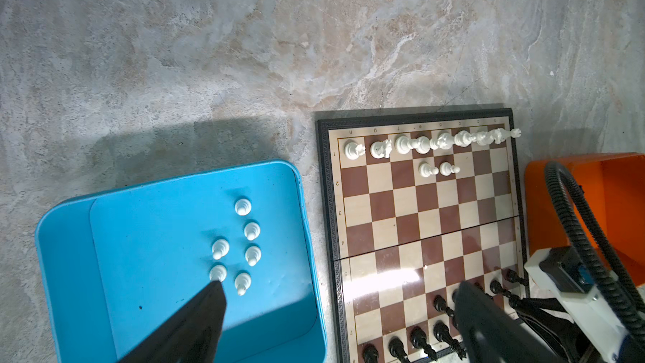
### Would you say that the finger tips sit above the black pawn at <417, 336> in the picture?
yes

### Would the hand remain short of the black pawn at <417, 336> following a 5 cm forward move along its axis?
yes

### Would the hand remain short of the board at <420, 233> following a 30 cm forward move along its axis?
no

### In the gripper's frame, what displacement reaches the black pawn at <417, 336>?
9.5 cm to the right / 22.4 cm down / 10.4 cm forward

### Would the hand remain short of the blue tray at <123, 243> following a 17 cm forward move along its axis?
no

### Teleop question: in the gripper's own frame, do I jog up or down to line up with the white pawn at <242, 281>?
down

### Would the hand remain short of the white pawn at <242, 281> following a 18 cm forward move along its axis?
no

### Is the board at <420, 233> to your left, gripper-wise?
no

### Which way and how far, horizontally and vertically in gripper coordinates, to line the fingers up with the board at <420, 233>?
10.2 cm to the right / 12.9 cm down

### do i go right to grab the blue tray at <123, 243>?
no

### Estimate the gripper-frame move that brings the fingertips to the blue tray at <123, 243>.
19.7 cm to the left / 8.1 cm down / 10.6 cm forward

